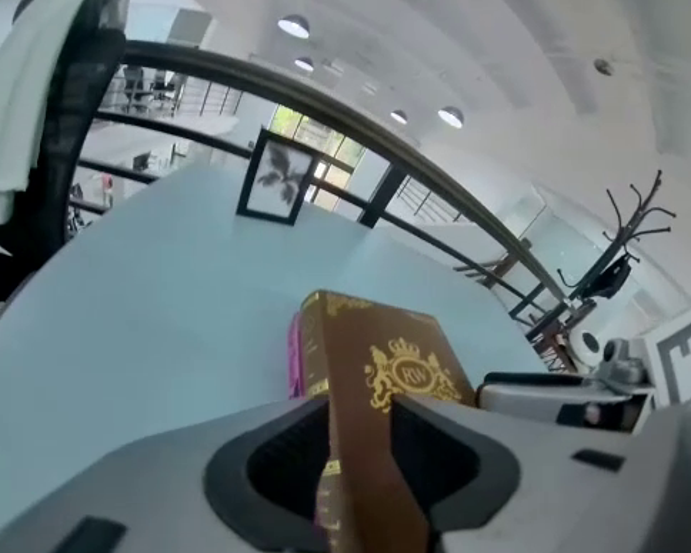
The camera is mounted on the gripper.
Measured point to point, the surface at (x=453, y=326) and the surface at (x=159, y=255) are 55.0cm apart.
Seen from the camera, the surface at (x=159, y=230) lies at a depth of 24.4cm.
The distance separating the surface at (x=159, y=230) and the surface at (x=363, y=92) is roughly 660.8cm.
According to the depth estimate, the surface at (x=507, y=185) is 320.0cm from the camera.
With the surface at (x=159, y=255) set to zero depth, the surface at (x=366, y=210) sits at 50.9cm.
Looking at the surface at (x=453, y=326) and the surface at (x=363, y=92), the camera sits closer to the surface at (x=453, y=326).
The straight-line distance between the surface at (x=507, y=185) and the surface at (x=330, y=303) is 457.5cm.
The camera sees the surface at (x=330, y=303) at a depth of 18.3cm.
